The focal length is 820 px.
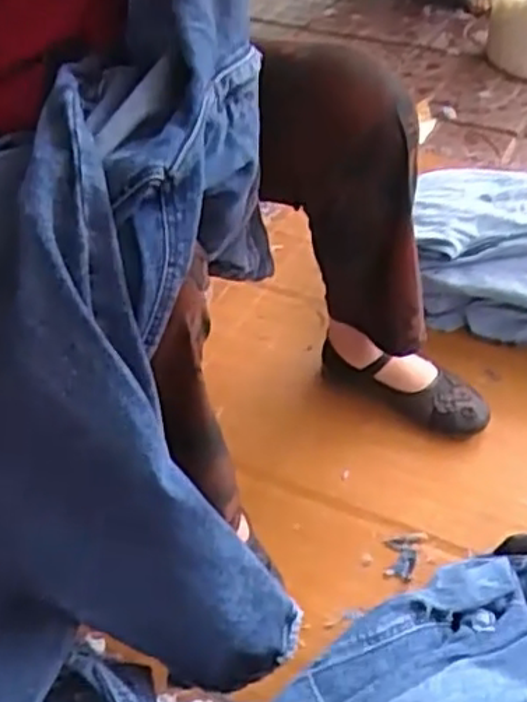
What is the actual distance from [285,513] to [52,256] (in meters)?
0.48

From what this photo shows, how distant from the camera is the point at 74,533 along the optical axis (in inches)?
23.53

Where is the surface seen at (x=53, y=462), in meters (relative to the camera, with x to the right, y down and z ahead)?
(-0.142, 0.075, 0.565)

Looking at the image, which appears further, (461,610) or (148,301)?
(461,610)

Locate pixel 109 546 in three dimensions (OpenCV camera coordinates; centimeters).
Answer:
(-11.0, 14.0, 59.9)

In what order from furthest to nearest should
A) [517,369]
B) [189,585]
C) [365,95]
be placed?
[517,369], [365,95], [189,585]

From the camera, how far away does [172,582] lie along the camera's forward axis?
1.998ft

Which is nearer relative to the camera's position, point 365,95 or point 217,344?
point 365,95

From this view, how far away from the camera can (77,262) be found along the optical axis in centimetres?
51.7

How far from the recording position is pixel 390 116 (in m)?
0.73

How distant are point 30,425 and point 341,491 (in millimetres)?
448

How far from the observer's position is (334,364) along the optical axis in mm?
1046

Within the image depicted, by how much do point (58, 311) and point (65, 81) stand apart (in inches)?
6.69

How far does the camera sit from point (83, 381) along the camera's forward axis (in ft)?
1.73

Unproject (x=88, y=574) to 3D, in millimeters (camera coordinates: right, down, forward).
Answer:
(-128, 164, 615)

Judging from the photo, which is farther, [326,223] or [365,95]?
[326,223]

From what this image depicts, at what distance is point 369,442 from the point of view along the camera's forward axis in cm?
95.5

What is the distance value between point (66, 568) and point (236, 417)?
0.40 meters

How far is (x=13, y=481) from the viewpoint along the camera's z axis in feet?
1.92

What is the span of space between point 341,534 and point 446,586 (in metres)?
0.22

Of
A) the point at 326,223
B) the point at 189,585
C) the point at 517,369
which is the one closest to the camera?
the point at 189,585

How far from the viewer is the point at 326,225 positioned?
33.10 inches
